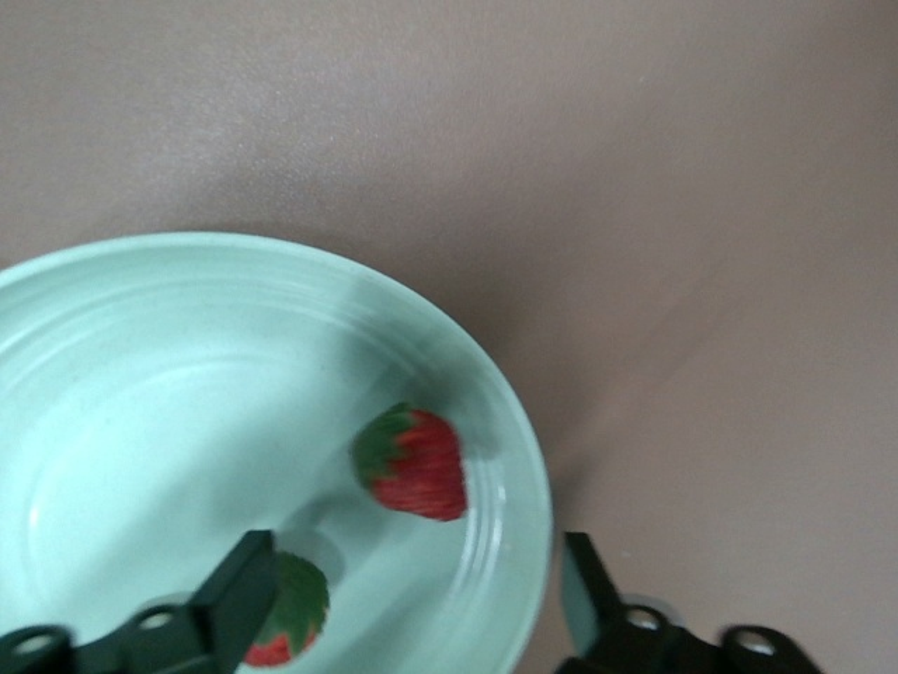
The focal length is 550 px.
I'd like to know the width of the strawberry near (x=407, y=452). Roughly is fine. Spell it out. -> Three centimetres.
